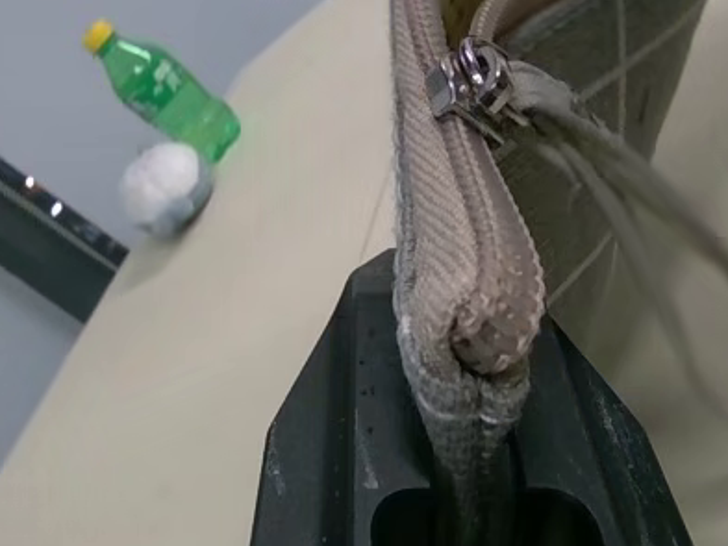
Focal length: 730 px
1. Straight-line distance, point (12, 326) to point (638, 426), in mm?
approx. 893 mm
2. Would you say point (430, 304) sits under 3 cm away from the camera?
no
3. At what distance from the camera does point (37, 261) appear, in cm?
approx. 82.9 cm
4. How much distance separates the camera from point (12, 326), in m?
approx. 0.846 m
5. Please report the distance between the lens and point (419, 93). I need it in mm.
approx. 80 mm
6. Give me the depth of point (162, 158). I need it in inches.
approx. 23.6 in
